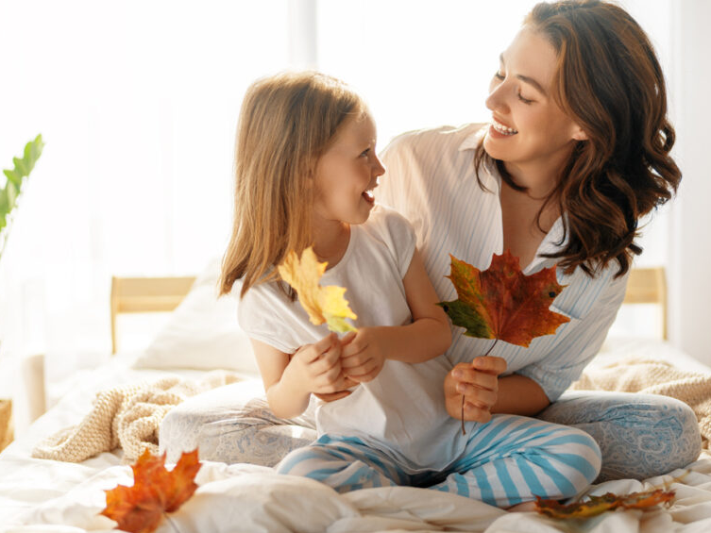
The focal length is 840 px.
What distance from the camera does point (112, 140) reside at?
278 cm

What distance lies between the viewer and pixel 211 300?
8.00 ft

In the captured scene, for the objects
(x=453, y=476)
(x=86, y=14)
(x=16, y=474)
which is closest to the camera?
(x=453, y=476)

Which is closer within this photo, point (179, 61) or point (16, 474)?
point (16, 474)

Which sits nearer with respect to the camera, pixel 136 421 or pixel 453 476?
pixel 453 476

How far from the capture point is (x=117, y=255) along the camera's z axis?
286 centimetres

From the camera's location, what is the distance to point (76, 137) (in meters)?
2.78

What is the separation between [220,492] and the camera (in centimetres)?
108

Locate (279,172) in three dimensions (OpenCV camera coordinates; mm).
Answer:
(-111, -138, 1232)

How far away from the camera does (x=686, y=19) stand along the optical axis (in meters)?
2.66

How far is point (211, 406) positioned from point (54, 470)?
12.9 inches

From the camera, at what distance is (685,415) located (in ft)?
4.61

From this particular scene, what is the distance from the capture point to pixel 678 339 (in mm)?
2795

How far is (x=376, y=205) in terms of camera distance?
142 centimetres

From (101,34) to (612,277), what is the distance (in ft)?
6.52

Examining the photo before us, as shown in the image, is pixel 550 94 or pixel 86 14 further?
pixel 86 14

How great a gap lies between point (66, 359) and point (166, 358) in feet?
2.38

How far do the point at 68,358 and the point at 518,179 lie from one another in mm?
1856

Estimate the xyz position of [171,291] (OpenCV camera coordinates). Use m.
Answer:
(-0.59, 0.08, 2.74)

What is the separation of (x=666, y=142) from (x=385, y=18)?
4.94 ft

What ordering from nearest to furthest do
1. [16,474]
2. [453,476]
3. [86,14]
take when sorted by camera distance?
1. [453,476]
2. [16,474]
3. [86,14]

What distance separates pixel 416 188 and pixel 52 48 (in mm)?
1733

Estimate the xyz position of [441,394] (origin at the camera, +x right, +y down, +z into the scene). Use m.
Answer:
(0.14, 0.21, 1.35)
